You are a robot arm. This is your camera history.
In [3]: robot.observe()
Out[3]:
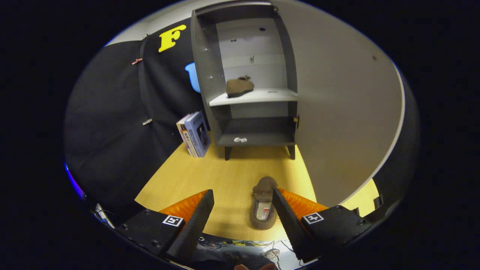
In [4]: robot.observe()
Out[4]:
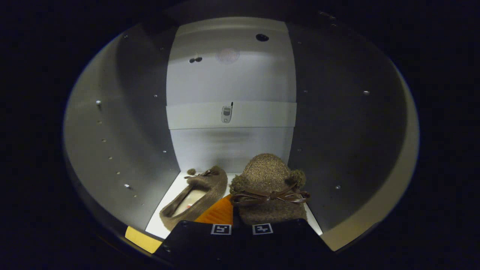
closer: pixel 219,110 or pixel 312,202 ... Pixel 312,202
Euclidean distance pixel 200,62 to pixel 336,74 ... 0.287 meters
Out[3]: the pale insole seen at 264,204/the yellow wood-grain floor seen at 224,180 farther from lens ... The yellow wood-grain floor
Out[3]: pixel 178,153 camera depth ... 0.765 meters
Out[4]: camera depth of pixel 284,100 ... 0.283 meters
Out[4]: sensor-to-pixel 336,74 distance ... 0.125 meters
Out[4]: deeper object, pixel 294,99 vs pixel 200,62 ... Pixel 294,99
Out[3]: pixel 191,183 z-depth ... 0.516 meters
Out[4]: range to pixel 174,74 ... 0.233 meters
